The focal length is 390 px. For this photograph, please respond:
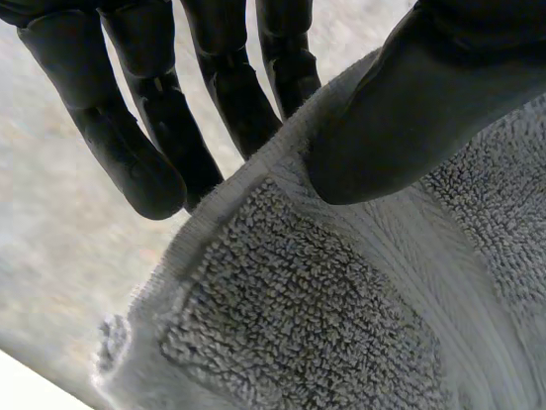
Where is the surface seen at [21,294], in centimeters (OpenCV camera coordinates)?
(-39.6, 14.1, 59.4)

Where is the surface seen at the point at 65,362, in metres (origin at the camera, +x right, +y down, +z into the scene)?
(-0.339, 0.258, 0.615)

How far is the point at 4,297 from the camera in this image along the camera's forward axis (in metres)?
0.587

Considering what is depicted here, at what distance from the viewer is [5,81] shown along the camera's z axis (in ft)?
1.892

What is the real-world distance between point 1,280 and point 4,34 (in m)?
0.370

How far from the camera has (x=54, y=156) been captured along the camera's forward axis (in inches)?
23.82

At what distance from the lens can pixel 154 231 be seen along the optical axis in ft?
2.158

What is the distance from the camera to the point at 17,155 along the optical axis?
0.587m

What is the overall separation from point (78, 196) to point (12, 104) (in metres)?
0.164

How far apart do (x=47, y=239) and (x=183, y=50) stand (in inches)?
14.96

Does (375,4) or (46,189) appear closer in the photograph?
(46,189)

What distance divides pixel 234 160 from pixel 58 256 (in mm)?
331

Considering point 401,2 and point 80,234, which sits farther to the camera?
point 401,2

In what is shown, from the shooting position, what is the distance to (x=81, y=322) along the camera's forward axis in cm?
62.2

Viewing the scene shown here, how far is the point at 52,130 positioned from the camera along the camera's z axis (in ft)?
1.977

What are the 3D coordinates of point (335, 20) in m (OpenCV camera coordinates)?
(0.122, -0.359, 0.769)

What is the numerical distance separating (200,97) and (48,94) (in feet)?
0.771

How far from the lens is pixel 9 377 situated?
21.31 inches

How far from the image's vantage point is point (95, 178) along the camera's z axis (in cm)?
62.6
